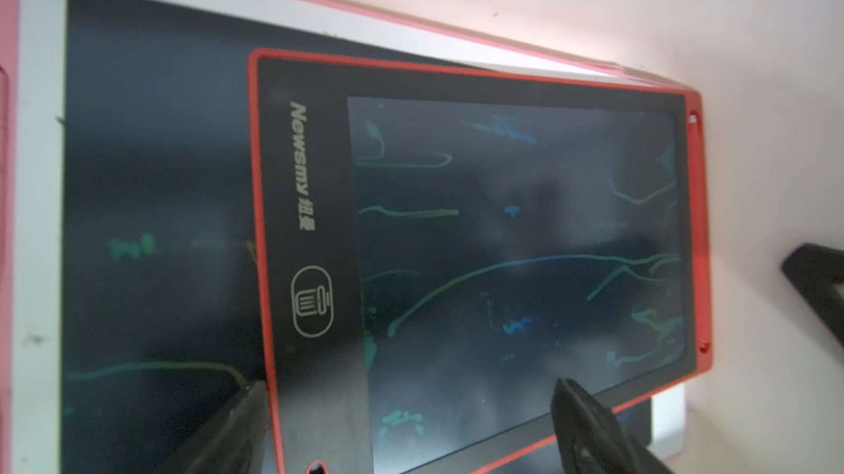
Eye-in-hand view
Which side would I find the larger pink-framed tablet at (150, 171) on relative to my fingers, left or right?
Left.
what is distance of the larger pink-framed tablet at (150, 171) to the camera
3.5 inches.
How far is the larger pink-framed tablet at (150, 171) displaced vertically from the end effector's aim, in the end effector frame?
2.2 inches up.
